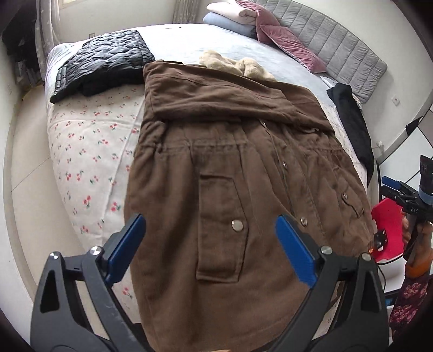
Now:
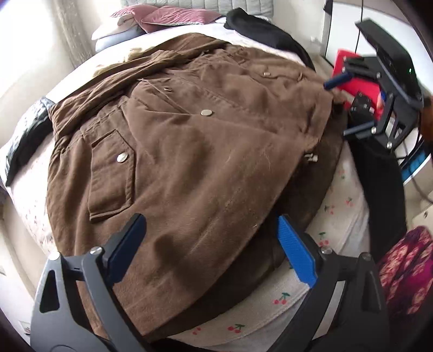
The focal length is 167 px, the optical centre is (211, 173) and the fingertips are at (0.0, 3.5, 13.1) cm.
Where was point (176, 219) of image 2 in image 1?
[270, 308]
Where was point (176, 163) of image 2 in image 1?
[280, 267]
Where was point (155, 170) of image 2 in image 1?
[262, 260]
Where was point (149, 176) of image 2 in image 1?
[256, 262]
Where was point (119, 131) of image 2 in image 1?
[236, 185]
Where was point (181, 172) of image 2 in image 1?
[280, 277]
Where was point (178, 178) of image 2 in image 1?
[278, 279]
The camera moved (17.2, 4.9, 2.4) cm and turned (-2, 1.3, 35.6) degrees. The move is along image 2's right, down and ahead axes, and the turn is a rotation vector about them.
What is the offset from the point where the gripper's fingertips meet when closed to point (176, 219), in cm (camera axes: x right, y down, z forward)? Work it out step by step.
Match in image 1: (270, 308)
Lens distortion: too large to triangulate
Depth ≈ 12.6 cm
Right of the camera = (x − centre x) × depth ÷ focal length = (176 − 211) × 12.6 ÷ 167 = -2.6 cm
Down from the camera = (y − centre y) × depth ÷ focal length = (219 − 173) × 12.6 ÷ 167 = 3.5 cm
Offset = (right, down, depth) − fingertips = (-2.6, 3.5, 12.6) − (0.0, 3.5, 13.1) = (-2.6, 0.0, -0.5) cm
Would closing now pinch that exact spot? maybe
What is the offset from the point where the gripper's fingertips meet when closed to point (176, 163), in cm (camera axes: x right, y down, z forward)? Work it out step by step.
Match in image 1: (280, 267)
Lens distortion: too large to triangulate
Depth ≈ 15.3 cm
Right of the camera = (x − centre x) × depth ÷ focal length = (176 − 211) × 15.3 ÷ 167 = -3.2 cm
Down from the camera = (y − centre y) × depth ÷ focal length = (163 − 173) × 15.3 ÷ 167 = -0.9 cm
Offset = (right, down, depth) − fingertips = (-3.2, -0.9, 15.3) − (0.0, 3.5, 13.1) = (-3.2, -4.4, 2.2) cm
Would closing now pinch that exact spot? no
